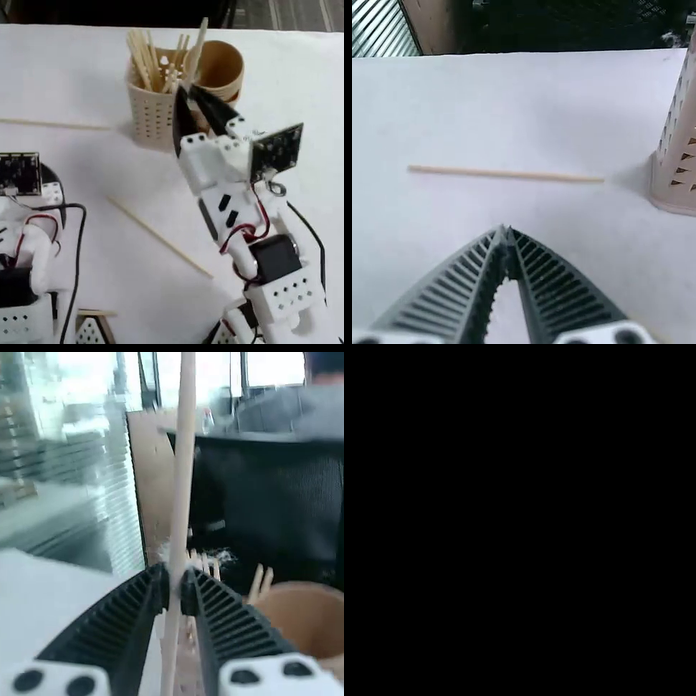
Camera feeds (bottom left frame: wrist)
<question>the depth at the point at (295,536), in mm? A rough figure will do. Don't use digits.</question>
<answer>Seven hundred thirty-two millimetres.</answer>
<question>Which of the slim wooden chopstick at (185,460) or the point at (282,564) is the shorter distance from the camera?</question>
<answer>The slim wooden chopstick at (185,460).</answer>
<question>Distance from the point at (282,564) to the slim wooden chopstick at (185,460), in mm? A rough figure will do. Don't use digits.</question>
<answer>Seven hundred thirty-one millimetres.</answer>
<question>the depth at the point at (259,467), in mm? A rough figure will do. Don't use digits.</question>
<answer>Seven hundred nine millimetres.</answer>
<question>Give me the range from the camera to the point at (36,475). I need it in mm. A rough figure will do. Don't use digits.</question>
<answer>Eight hundred eighty-four millimetres.</answer>
